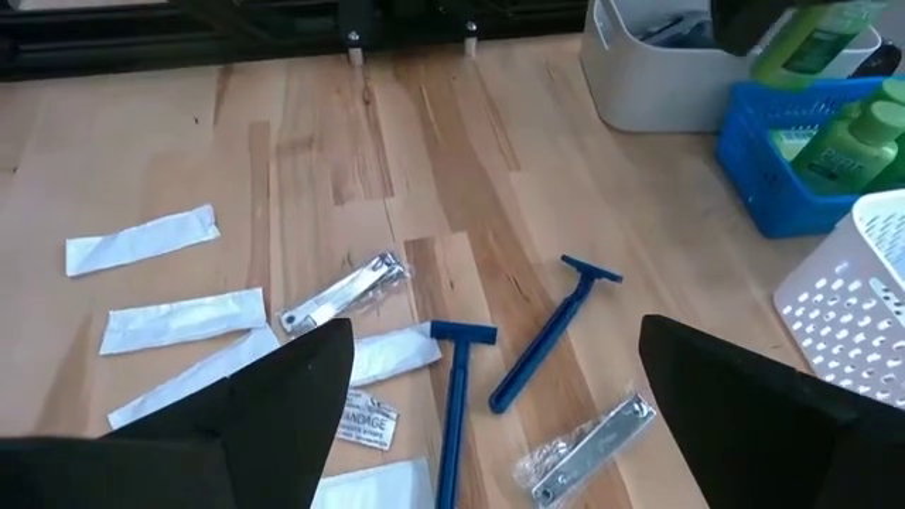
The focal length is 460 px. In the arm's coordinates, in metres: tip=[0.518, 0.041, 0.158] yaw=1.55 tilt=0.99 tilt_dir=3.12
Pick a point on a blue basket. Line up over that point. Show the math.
Blue basket: pixel (792, 168)
Spot straight below the gripper: (479, 472)
Gap right in the picture ≈ 0.211 m
Gap up in the picture ≈ 0.180 m
Picture right, in the arm's axes = (cos(yaw), sin(yaw)) = (cos(1.55), sin(1.55)) = (0.021, 1.000)
Picture up, in the arm's axes = (-sin(yaw), cos(yaw)) = (-1.000, 0.021)
Move = gap right × picture right + gap up × picture up = 0.211 × (0.021, 1.000) + 0.180 × (-1.000, 0.021) = (-0.176, 0.215) m
Goal = tip + move = (0.518, 0.041) + (-0.176, 0.215) = (0.342, 0.256) m
Length of the move = √((-0.176)² + 0.215²) = 0.278 m
Already lined up (within 0.02 m)? 0.278 ≥ 0.02, so no
